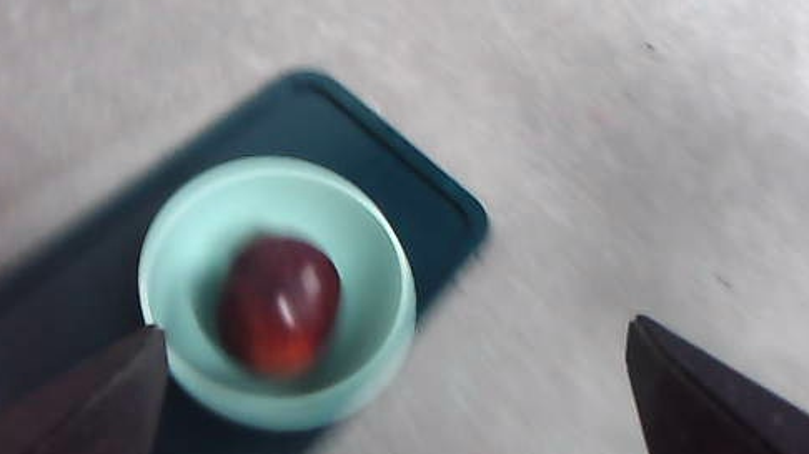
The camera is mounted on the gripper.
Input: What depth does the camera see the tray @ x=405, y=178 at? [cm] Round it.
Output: 46 cm or so.
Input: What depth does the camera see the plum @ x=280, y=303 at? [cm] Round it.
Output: 35 cm or so.
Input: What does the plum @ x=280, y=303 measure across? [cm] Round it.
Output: Around 6 cm, I'd say.
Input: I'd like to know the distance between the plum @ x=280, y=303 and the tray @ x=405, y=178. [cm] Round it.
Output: Close to 14 cm.
